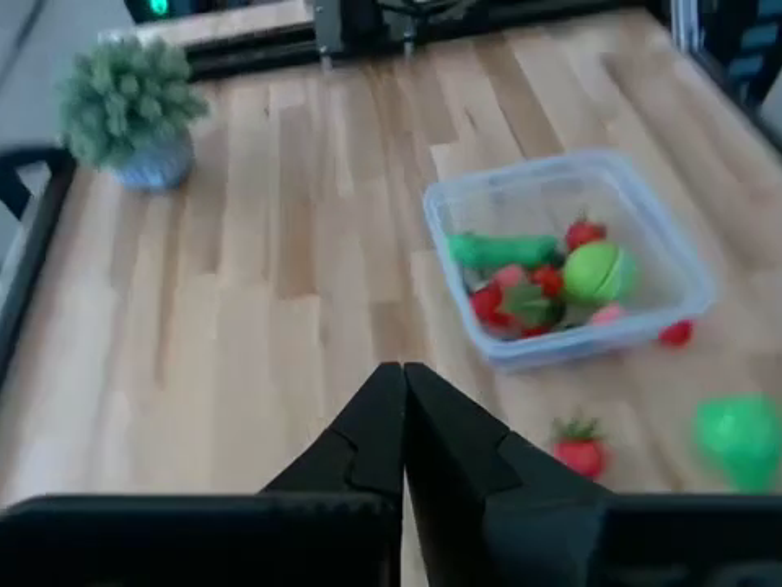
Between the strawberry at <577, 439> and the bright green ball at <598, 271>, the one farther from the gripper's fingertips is the bright green ball.
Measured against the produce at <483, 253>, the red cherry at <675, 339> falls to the right in the image.
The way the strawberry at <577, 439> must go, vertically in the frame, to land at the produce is up.
